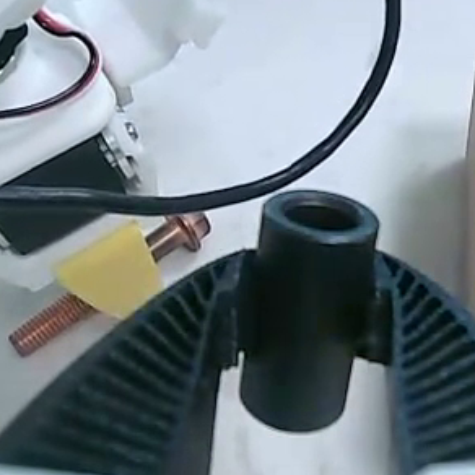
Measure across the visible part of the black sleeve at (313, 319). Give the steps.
Physical size ~ 4.4 cm
Edge pixels: (313, 191), (313, 431)
Size in pixels = 431 - 191 = 240 px
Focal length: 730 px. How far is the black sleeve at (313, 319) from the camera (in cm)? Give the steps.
Depth = focal length * physical size / size in pixels = 730 * 4.4 / 240 = 13.4 cm
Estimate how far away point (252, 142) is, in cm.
33.1
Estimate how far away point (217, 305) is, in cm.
11.7
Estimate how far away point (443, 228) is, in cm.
29.3
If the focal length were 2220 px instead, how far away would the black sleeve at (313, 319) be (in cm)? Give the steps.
Depth = focal length * physical size / size in pixels = 2220 * 4.4 / 240 = 40.7 cm
